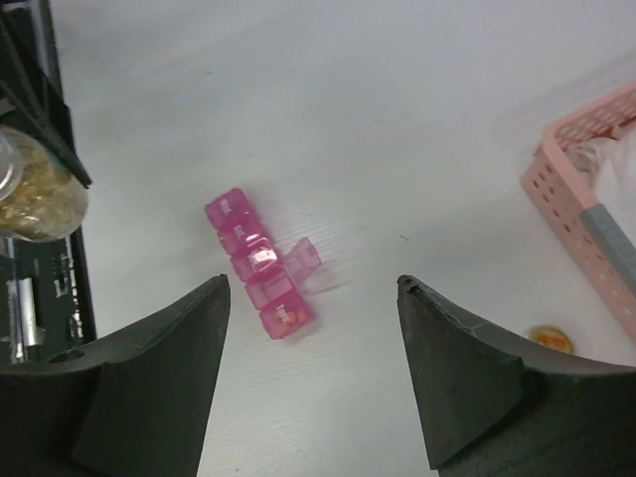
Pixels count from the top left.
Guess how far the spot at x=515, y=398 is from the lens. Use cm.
Its depth is about 6.2 centimetres.

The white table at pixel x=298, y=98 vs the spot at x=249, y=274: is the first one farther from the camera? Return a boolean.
True

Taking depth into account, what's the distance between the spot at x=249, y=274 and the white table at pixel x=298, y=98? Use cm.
roughly 19.4 centimetres

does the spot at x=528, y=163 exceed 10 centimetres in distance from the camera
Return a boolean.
True

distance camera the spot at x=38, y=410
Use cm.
Looks like 5.1 centimetres.

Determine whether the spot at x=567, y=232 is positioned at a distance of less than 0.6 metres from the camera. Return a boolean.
True

